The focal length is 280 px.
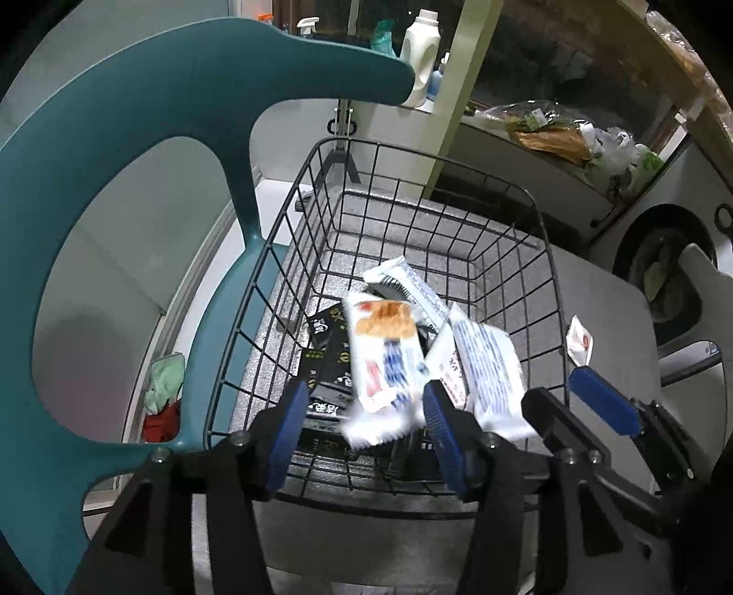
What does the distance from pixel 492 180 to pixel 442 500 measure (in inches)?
37.26

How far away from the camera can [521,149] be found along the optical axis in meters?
0.70

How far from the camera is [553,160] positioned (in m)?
0.69

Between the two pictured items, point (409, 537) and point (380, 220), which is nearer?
point (409, 537)

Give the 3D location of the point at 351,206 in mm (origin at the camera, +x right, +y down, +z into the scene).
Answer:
(-23, -156, 405)

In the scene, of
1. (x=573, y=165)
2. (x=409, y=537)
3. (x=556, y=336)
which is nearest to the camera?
(x=409, y=537)

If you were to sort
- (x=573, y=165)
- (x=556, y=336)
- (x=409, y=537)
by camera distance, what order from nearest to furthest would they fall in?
(x=409, y=537) < (x=556, y=336) < (x=573, y=165)

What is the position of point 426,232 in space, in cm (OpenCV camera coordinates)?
(9.0, -11.3, 39.6)

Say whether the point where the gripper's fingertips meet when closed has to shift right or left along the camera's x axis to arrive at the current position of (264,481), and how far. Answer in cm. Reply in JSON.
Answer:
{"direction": "left", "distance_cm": 3.0}

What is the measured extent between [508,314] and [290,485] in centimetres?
34.0

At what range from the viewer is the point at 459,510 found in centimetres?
23.6

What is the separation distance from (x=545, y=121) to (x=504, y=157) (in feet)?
0.80

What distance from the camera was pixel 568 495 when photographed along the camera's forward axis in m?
0.05

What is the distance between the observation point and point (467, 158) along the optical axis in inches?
31.87

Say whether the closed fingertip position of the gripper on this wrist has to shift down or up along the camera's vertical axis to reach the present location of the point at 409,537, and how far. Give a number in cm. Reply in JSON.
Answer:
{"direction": "down", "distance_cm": 20.4}

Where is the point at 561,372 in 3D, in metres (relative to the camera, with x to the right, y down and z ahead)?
(0.280, 0.091, 0.321)

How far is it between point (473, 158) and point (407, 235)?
0.67 metres

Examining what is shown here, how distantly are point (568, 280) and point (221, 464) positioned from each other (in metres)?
0.51

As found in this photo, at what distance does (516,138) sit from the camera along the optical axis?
27.65 inches

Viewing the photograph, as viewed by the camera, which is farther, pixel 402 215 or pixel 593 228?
pixel 593 228

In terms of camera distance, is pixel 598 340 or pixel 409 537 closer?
pixel 409 537

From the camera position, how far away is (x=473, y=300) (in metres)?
0.35

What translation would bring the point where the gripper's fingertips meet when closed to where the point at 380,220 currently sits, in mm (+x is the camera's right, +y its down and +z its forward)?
(20, -157, 243)

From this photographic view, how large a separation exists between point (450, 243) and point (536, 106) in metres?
0.81

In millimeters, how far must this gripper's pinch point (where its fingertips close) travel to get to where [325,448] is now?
160

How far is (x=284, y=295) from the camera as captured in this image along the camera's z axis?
31.8cm

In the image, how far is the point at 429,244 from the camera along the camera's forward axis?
378 mm
